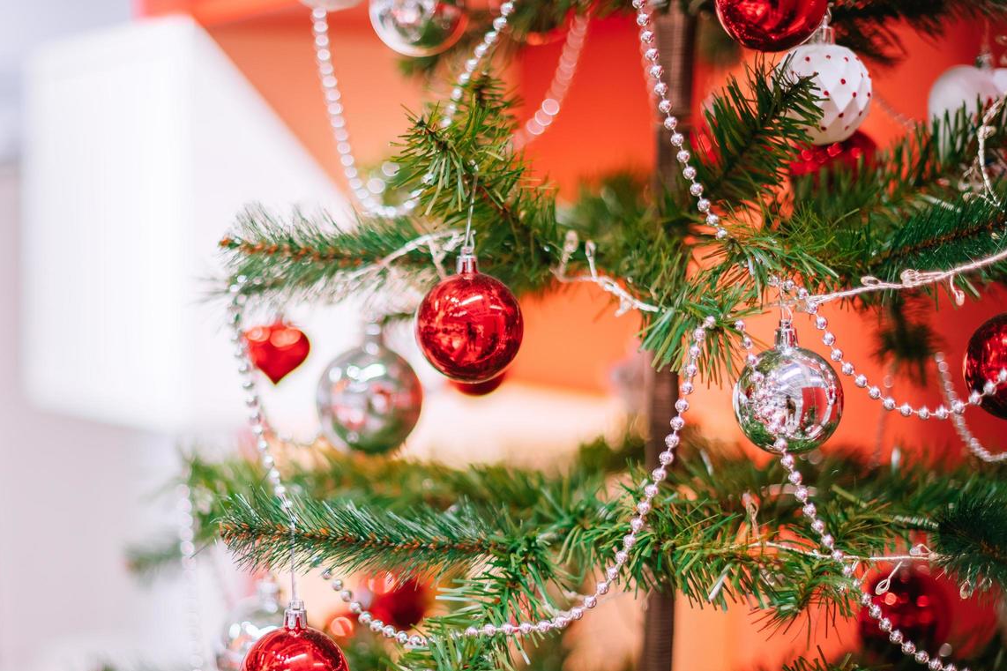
The z-distance from the camera to the silver bauble ornament at column 788, row 397 is 0.916 meters.
For the silver bauble ornament at column 788, row 397, the width is 0.060 meters.
Measured from the camera, the white polka dot ornament at column 832, row 87 is 0.976 meters away.
